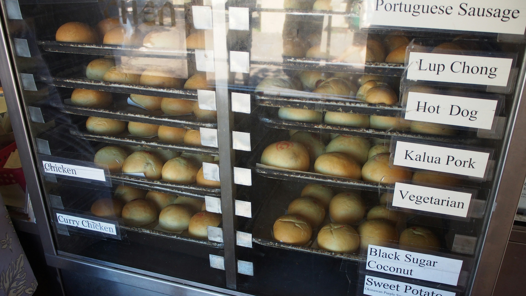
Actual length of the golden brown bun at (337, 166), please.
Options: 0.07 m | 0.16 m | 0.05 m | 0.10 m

0.10 m

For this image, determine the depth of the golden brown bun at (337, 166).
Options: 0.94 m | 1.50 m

0.94 m

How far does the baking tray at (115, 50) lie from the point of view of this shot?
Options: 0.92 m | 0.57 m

0.92 m

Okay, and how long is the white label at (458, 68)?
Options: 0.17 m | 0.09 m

0.17 m

